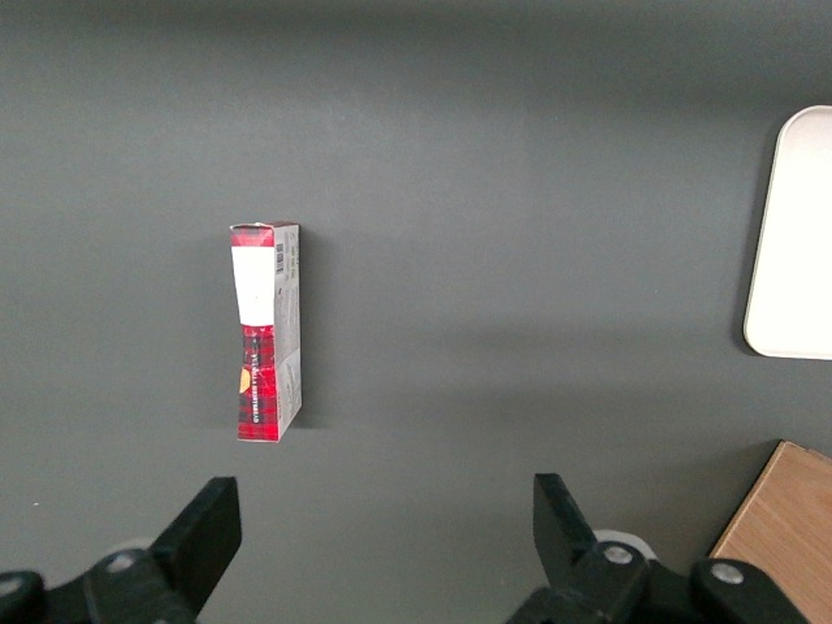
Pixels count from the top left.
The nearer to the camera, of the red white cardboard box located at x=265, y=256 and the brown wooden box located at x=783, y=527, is the red white cardboard box.
